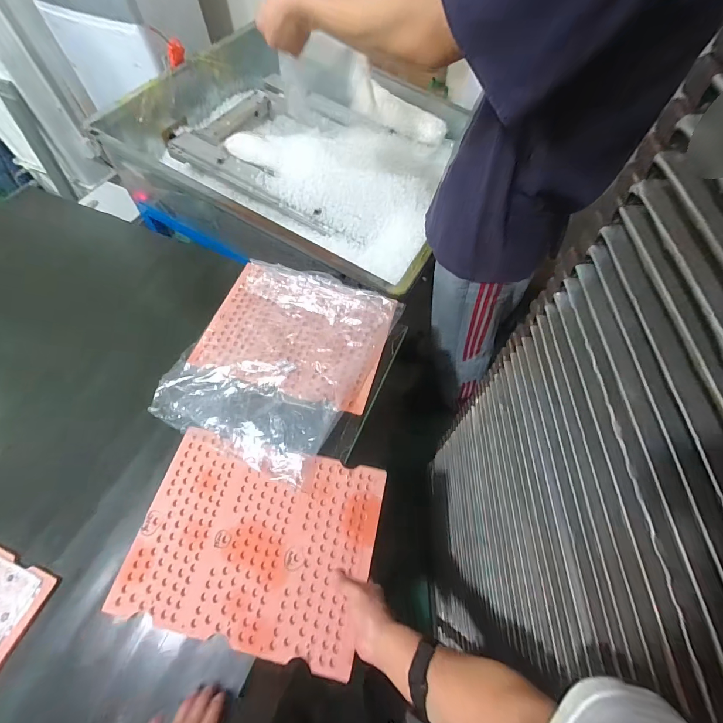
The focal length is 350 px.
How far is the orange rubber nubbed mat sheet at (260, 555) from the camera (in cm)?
56.2
